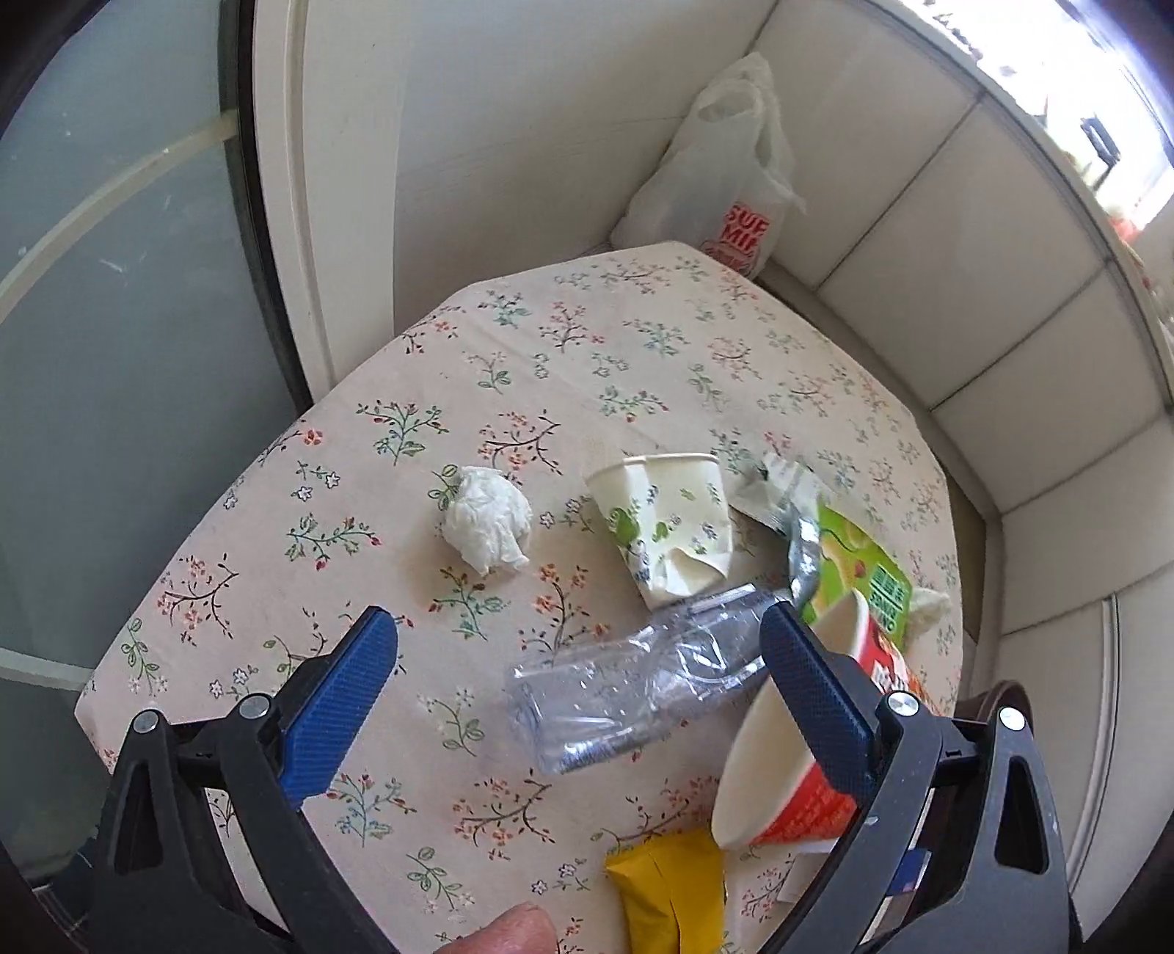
- Along the camera axes (x forward, y right, z up), how far is the paper cup from the camera in each direction? Give signed values in inches.
= (10.0, 2.1, -0.9)
- position of the tissue ball wrt camera, x forward, y right, z up, units inches?
= (8.6, -1.7, -0.6)
